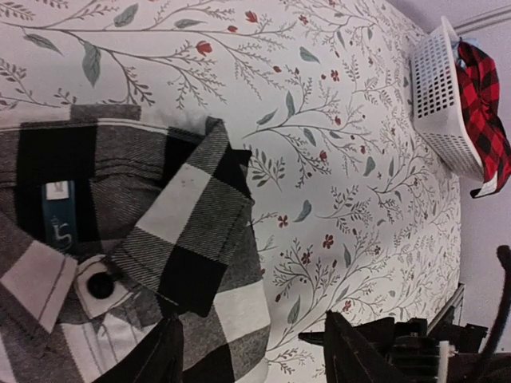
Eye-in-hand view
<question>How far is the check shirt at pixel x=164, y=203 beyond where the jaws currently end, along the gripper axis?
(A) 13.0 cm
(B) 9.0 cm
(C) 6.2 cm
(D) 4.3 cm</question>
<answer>(D) 4.3 cm</answer>
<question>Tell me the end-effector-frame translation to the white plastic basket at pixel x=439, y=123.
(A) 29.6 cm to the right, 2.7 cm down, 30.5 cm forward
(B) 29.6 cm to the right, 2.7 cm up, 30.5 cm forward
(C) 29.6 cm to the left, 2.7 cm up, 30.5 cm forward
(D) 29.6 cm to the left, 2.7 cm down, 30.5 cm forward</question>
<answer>(B) 29.6 cm to the right, 2.7 cm up, 30.5 cm forward</answer>
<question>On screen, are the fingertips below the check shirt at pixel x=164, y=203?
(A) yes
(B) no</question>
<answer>(A) yes</answer>
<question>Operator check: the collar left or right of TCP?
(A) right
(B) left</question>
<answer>(B) left</answer>
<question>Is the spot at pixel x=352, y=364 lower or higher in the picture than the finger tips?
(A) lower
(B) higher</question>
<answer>(A) lower</answer>
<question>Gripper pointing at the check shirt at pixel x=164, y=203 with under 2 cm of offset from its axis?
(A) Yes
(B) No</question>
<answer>(B) No</answer>
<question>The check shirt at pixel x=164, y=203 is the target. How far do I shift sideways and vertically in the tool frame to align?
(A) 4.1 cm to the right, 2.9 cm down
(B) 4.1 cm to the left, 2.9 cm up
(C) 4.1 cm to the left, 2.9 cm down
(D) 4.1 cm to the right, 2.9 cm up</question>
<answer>(B) 4.1 cm to the left, 2.9 cm up</answer>
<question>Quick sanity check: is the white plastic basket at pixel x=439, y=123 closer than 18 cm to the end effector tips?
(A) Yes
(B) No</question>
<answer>(B) No</answer>
